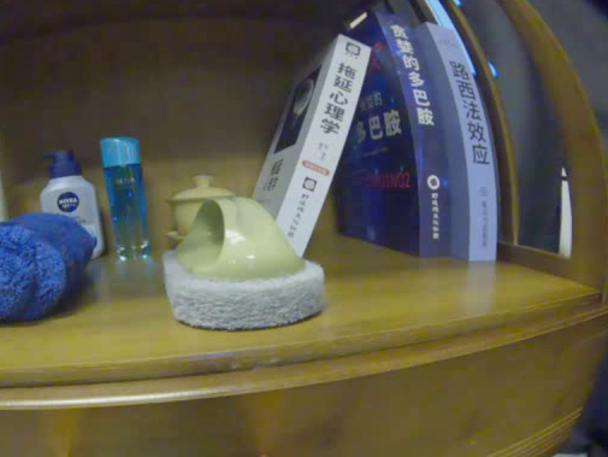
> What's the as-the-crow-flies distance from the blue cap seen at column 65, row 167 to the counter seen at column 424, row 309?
Roughly 36.5 cm.
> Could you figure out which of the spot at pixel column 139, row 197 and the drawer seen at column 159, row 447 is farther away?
The spot at pixel column 139, row 197.
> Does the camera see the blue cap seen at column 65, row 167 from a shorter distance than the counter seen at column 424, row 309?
No.
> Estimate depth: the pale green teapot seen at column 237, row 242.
Roughly 16.9 cm.
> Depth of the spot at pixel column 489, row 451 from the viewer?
Roughly 17.3 cm.
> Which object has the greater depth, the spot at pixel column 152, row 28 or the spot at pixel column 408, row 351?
The spot at pixel column 152, row 28.
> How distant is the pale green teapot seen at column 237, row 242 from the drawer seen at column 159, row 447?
Roughly 10.1 cm.
